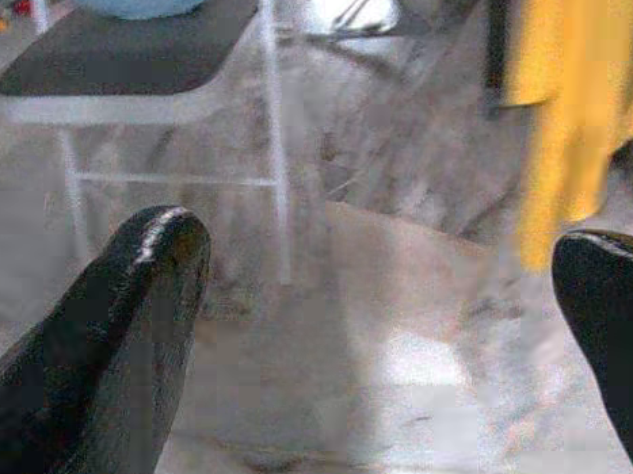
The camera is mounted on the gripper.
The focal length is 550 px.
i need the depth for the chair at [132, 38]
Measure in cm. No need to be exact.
81

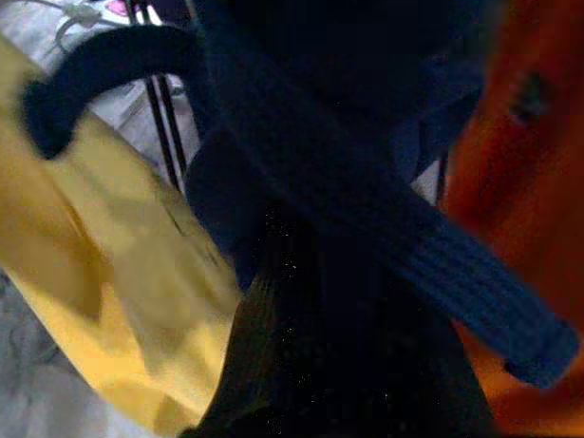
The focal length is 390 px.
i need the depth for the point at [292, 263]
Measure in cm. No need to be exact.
6

